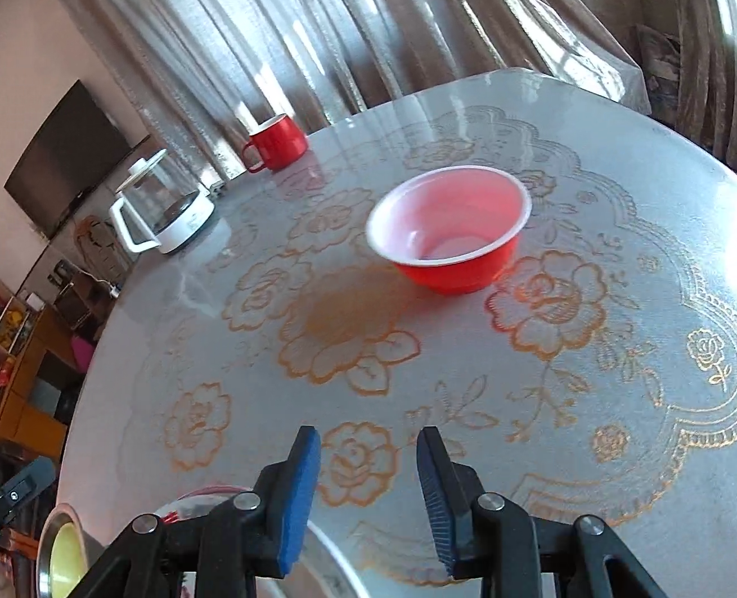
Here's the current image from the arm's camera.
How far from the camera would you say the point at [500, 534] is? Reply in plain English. Around 5.7 cm.
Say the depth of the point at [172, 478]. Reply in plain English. Maybe 23.0 cm.
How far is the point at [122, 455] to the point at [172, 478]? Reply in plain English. About 10.9 cm apart.
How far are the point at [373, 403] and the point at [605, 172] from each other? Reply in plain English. Approximately 31.3 cm.
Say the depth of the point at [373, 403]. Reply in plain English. The camera is 21.2 cm from the point at [373, 403].
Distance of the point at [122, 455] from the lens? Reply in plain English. I'd say 27.6 cm.
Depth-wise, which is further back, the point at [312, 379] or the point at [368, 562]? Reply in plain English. That's the point at [312, 379].
